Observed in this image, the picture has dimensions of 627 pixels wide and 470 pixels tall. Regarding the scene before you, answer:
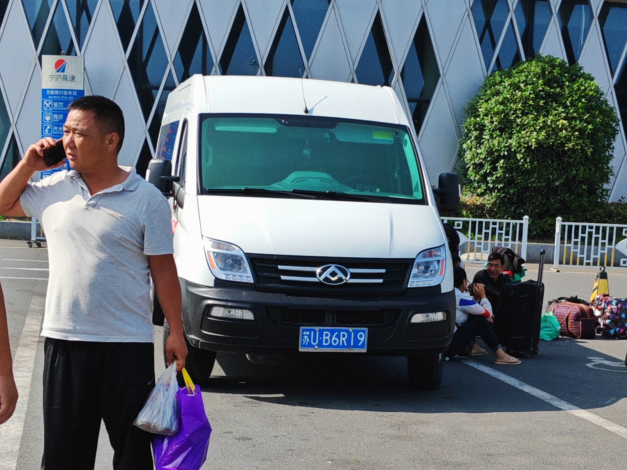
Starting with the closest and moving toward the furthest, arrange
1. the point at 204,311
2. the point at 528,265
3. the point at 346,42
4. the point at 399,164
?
the point at 204,311
the point at 399,164
the point at 528,265
the point at 346,42

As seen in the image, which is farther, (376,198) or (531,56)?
(531,56)

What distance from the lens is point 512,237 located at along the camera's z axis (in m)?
23.6

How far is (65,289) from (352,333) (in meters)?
3.76

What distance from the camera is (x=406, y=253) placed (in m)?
8.00

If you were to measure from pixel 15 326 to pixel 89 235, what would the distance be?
7.15 m

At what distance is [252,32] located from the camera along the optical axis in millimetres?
27496

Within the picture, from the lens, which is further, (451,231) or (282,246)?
(451,231)

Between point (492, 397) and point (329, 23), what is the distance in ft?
66.2

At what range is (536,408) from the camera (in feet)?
26.4

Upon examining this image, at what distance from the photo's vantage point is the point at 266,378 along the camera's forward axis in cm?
882

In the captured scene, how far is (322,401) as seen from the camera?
7992 mm

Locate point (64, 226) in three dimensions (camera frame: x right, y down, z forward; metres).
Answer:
(-0.99, -0.03, 4.29)

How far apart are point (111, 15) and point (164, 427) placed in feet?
80.6

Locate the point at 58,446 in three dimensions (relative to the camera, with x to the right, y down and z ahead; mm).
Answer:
(-1004, 834, 4203)

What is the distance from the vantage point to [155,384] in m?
4.27

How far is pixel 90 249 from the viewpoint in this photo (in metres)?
4.25

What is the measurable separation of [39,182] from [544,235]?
69.4 ft

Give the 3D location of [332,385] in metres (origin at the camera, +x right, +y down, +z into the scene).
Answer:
(0.16, 1.23, 8.69)

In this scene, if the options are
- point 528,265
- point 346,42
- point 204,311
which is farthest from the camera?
point 346,42

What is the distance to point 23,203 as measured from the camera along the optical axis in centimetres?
444

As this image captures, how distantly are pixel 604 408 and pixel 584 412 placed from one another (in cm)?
28
